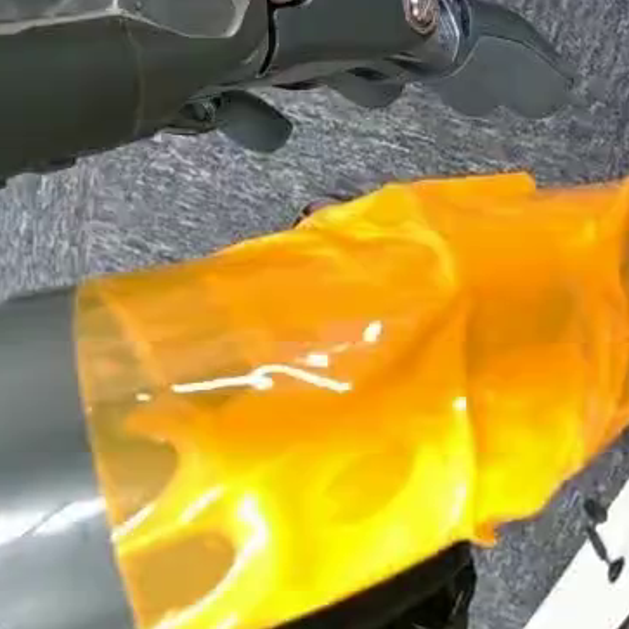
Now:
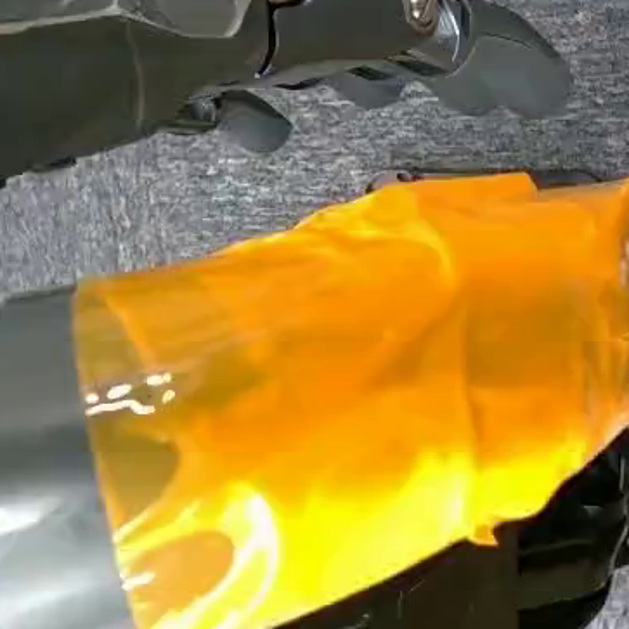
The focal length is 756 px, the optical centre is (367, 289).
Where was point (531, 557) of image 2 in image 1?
out of view
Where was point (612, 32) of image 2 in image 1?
[571, 143]
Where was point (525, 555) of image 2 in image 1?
out of view
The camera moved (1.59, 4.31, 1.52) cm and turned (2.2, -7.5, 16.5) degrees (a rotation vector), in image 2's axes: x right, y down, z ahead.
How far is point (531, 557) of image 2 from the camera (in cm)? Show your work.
In image 1: out of view, so can't triangulate
Estimated depth ≈ 22.0 cm
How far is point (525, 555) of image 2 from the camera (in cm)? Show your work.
In image 1: out of view, so can't triangulate
Estimated depth ≈ 21.9 cm
